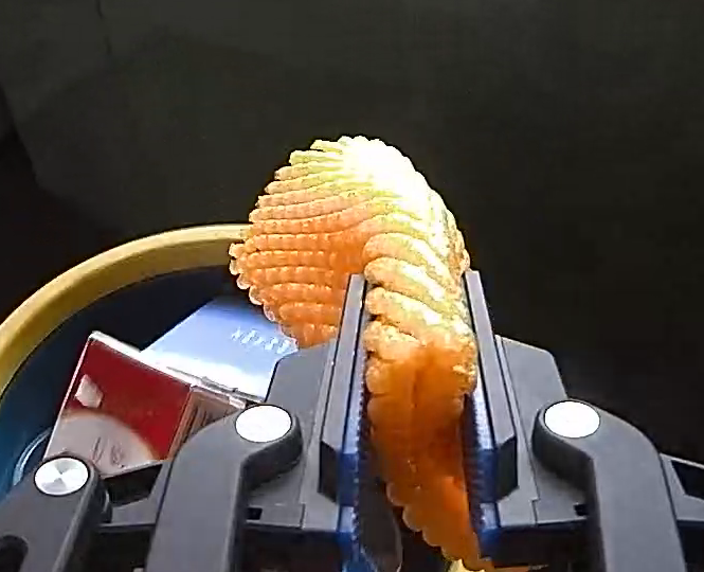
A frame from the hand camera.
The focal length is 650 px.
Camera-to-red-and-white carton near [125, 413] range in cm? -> 21.9 cm.
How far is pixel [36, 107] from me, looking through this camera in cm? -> 95.3 cm.
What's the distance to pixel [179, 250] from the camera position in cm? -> 29.8 cm.
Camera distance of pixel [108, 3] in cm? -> 65.3 cm.
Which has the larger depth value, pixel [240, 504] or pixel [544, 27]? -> Pixel [544, 27].
